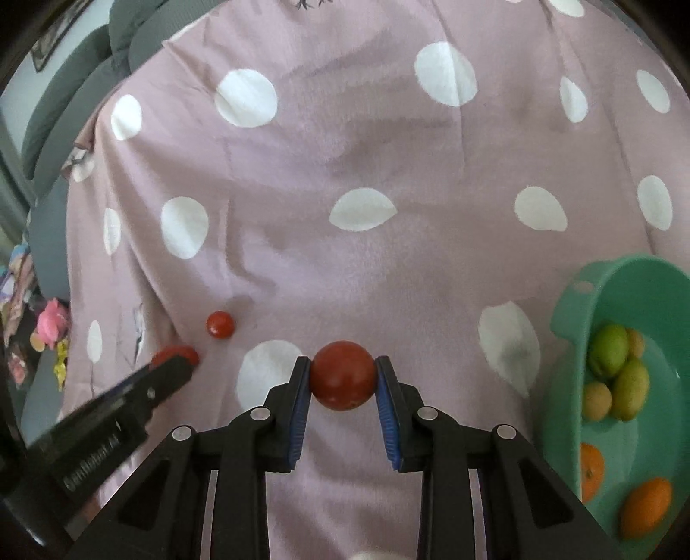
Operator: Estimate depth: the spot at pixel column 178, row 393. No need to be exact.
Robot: about 211 millimetres
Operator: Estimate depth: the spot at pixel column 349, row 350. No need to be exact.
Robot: about 109 millimetres
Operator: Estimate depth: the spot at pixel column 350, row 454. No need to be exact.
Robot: about 151 millimetres
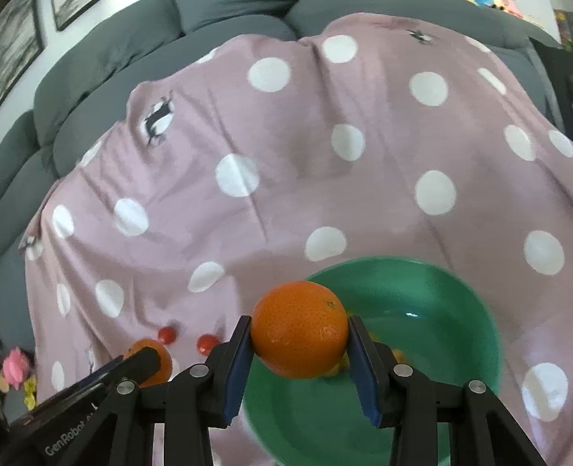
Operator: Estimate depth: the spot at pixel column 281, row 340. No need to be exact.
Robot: about 93 millimetres
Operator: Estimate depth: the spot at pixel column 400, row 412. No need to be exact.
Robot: about 56 millimetres
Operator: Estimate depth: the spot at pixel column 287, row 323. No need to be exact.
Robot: about 95 millimetres
